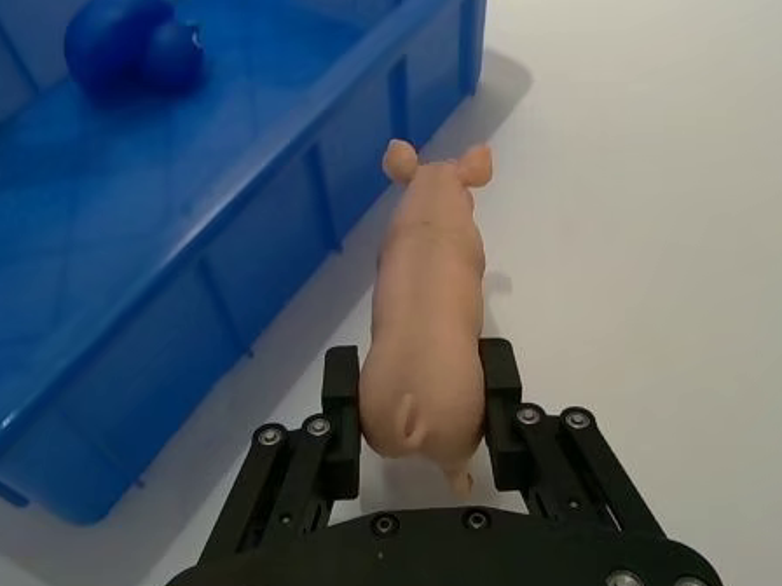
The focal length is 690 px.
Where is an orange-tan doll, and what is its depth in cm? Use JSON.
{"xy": [428, 281], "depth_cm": 16.9}
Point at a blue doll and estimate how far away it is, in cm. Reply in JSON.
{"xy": [131, 40], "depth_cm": 28.1}
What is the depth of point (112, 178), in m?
0.266
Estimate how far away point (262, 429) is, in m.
0.147
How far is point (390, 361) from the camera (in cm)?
15.9
